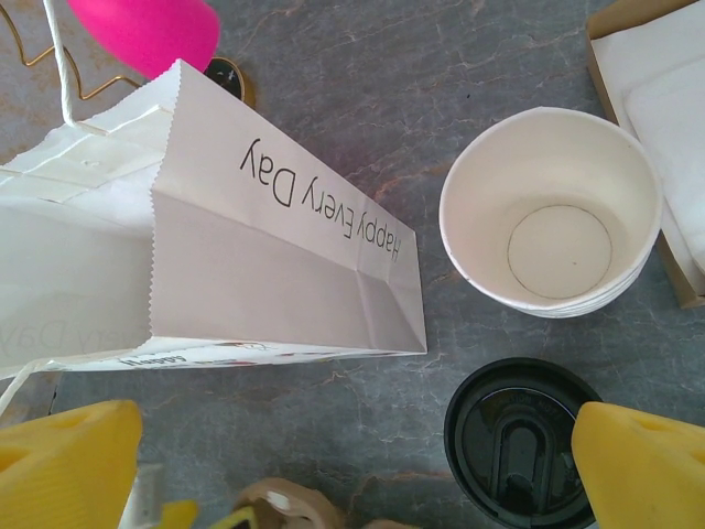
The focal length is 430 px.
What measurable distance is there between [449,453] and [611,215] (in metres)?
0.162

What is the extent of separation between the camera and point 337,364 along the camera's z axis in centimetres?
41.3

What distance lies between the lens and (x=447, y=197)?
204 mm

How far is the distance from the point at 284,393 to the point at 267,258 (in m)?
0.266

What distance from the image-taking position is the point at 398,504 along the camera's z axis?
362 mm

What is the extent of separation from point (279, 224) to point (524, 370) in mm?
153

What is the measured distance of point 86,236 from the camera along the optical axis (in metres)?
0.312

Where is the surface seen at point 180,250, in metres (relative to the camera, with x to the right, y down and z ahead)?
(-0.066, -0.004, 0.159)

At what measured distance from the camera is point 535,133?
0.200m

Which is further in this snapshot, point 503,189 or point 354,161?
point 354,161

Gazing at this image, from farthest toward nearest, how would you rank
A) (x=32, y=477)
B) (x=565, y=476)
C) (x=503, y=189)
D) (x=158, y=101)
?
(x=503, y=189)
(x=565, y=476)
(x=158, y=101)
(x=32, y=477)

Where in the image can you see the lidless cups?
(551,211)

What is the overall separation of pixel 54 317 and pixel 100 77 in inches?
21.25

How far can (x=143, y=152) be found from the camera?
0.235 m

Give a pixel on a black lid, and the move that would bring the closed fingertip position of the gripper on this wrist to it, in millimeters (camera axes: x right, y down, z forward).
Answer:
[523,441], offset (84, 57, 124)

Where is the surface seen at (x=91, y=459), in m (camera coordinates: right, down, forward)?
(-0.048, 0.036, 0.077)

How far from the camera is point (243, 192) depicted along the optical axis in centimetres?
20.0

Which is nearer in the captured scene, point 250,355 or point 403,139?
point 250,355

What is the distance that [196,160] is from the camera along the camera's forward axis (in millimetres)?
173
